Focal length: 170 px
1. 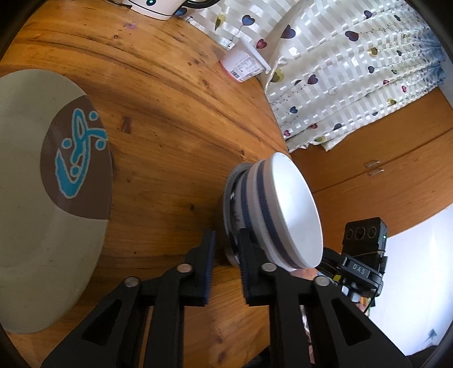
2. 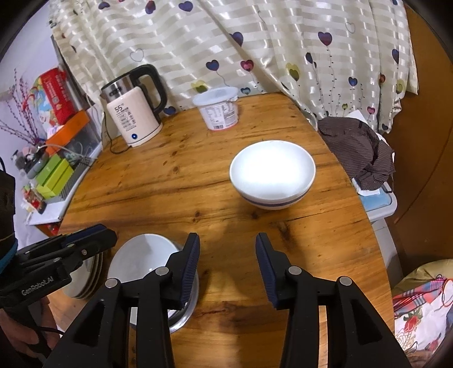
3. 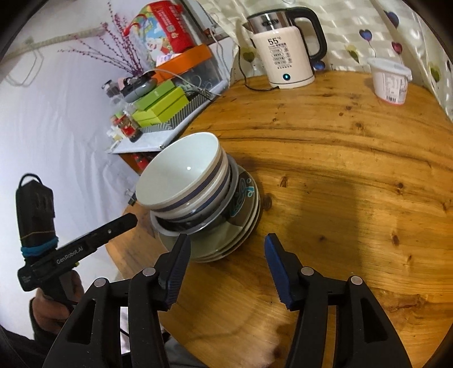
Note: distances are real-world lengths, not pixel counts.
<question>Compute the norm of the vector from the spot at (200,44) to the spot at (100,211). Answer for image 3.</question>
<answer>about 46 inches</answer>
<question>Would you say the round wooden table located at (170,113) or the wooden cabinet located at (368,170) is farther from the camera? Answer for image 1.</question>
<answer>the wooden cabinet</answer>
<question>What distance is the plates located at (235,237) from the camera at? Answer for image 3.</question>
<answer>about 7 inches</answer>
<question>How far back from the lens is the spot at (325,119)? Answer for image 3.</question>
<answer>about 11 inches</answer>
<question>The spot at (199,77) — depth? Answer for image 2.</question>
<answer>about 21 inches</answer>
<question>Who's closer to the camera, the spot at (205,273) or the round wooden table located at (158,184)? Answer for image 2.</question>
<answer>the spot at (205,273)</answer>
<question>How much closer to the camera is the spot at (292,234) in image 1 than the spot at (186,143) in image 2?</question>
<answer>12 inches</answer>
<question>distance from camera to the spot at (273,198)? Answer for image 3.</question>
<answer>about 9 inches</answer>
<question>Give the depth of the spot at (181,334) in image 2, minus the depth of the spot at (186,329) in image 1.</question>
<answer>2 inches</answer>
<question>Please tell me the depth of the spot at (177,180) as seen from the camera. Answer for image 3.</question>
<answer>about 8 inches</answer>
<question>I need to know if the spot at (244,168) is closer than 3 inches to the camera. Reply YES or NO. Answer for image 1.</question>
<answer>NO</answer>
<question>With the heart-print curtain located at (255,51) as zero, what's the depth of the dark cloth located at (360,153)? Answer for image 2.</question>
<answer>about 3 inches</answer>
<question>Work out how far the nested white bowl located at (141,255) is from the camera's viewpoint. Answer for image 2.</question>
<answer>about 7 inches</answer>
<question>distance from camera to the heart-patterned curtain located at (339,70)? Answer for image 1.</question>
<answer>about 23 inches</answer>
